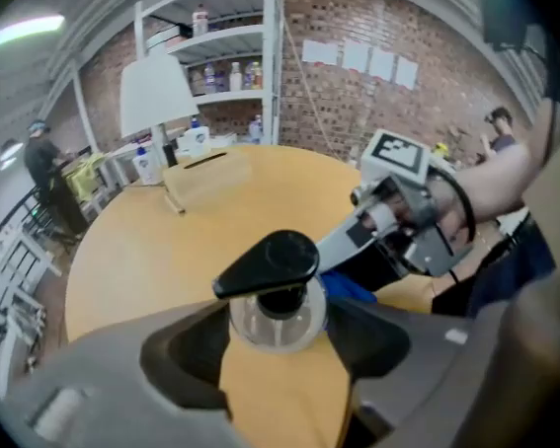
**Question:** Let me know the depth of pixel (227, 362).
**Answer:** It's 137 millimetres away.

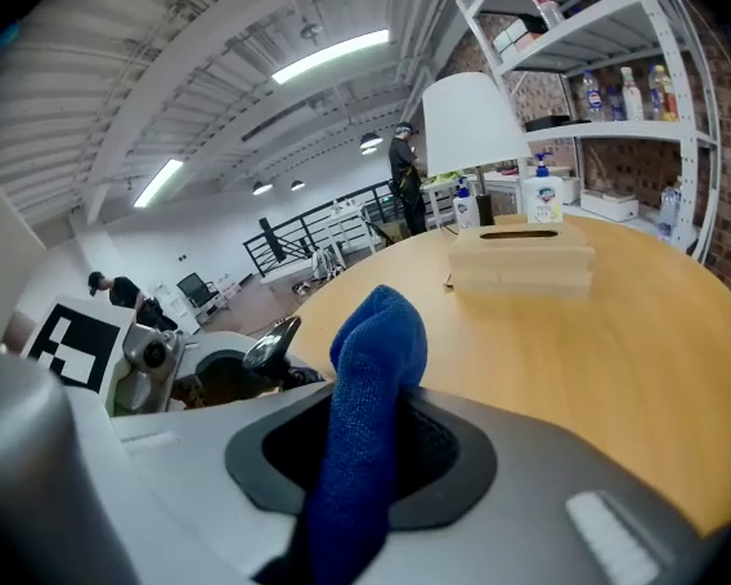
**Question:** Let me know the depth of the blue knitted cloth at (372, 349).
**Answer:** It's 86 millimetres away.

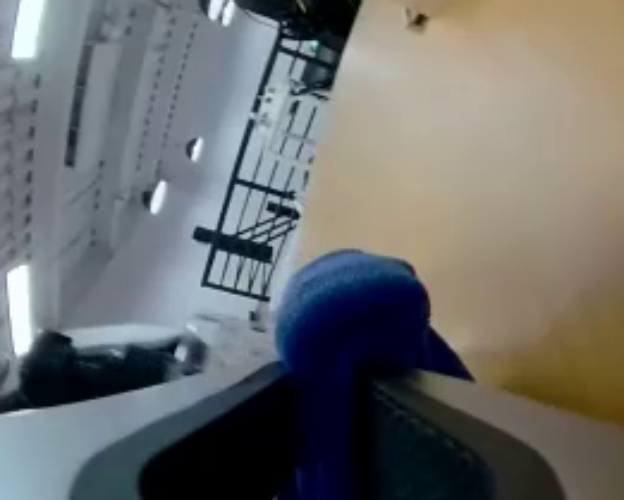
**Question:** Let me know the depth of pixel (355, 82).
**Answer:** It's 475 millimetres away.

